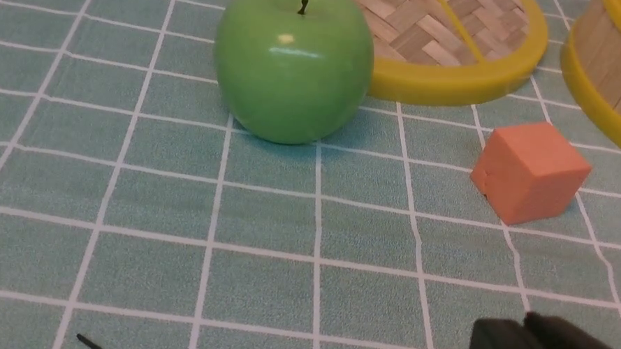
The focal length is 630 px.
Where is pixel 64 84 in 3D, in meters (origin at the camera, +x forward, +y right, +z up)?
(0.325, -0.127, 0.047)

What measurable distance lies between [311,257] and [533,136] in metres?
0.131

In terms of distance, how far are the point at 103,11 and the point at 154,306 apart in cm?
21.4

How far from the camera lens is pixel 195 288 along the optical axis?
0.252 metres

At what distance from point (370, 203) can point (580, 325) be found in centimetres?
10.8

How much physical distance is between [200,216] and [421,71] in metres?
0.168

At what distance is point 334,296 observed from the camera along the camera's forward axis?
0.265m

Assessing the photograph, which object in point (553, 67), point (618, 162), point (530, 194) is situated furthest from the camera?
point (553, 67)

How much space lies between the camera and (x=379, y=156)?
340 millimetres

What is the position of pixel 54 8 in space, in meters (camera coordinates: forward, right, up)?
(0.372, -0.151, 0.098)

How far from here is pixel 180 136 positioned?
316 millimetres

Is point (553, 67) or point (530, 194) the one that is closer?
point (530, 194)

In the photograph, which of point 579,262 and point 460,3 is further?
point 460,3

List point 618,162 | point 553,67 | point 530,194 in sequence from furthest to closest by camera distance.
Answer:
point 553,67
point 618,162
point 530,194

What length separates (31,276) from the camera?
0.781 feet

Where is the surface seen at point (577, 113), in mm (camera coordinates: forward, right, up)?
(416, 170, 39)

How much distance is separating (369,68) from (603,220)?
0.500 feet

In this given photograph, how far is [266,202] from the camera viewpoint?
296mm

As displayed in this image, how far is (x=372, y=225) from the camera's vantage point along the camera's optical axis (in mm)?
302

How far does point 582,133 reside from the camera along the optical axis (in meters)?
0.401

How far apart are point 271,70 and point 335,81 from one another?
30 millimetres

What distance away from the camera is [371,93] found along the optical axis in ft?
1.237
